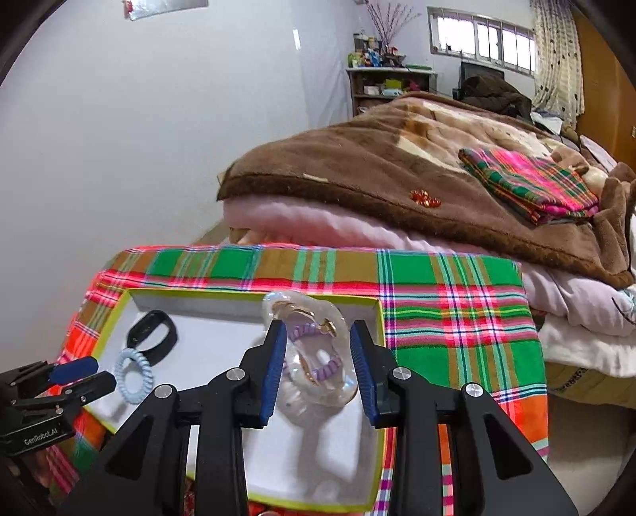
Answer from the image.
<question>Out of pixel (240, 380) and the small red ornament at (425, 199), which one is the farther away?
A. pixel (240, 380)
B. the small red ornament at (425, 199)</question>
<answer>B. the small red ornament at (425, 199)</answer>
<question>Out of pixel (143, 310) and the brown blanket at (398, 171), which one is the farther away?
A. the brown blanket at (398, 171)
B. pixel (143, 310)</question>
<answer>A. the brown blanket at (398, 171)</answer>
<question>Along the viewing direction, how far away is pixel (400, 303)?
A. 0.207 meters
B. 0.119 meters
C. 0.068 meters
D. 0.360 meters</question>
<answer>A. 0.207 meters</answer>
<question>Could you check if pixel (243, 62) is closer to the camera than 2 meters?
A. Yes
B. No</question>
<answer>A. Yes</answer>
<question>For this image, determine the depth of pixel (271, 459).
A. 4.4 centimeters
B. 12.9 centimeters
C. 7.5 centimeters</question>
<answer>B. 12.9 centimeters</answer>
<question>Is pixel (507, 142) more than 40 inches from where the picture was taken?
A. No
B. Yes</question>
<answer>A. No</answer>
